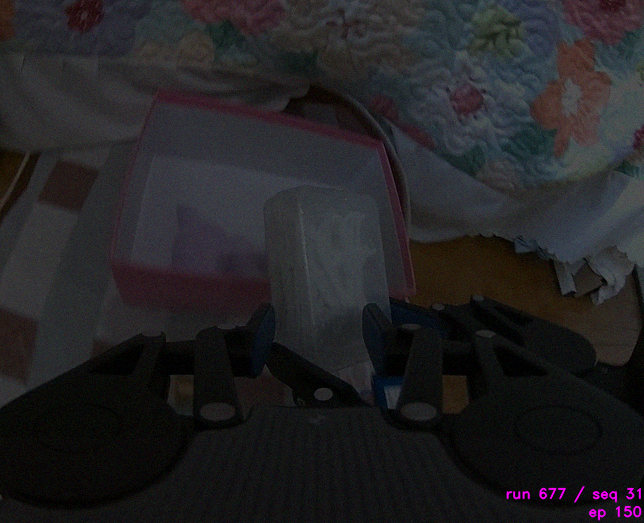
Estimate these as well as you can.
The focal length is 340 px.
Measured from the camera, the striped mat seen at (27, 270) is 25.5 cm away.
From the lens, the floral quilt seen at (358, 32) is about 28.3 cm away.
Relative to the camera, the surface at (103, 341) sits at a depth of 27.2 cm.
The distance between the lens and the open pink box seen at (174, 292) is 27.1 cm.
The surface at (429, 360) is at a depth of 8.1 cm.
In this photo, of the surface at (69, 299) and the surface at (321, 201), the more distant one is the surface at (69, 299).
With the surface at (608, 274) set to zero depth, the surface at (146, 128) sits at -35.2 cm.
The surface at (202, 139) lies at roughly 36.4 cm from the camera.
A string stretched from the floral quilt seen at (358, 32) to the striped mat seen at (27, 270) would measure 41.7 cm.
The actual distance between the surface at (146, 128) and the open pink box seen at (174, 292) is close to 15.9 cm.
